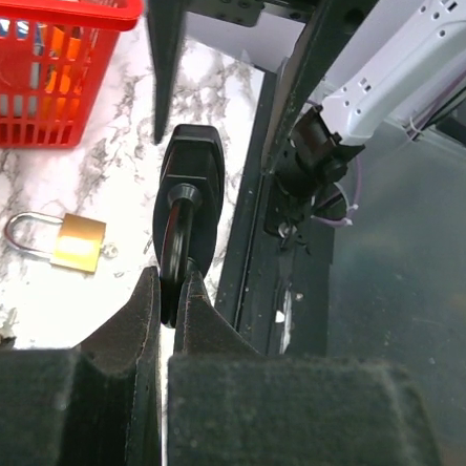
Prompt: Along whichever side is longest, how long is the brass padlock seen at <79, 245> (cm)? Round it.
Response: 13 cm

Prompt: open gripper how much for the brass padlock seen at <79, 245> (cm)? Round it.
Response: 6 cm

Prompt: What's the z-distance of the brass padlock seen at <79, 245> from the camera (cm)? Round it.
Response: 47 cm

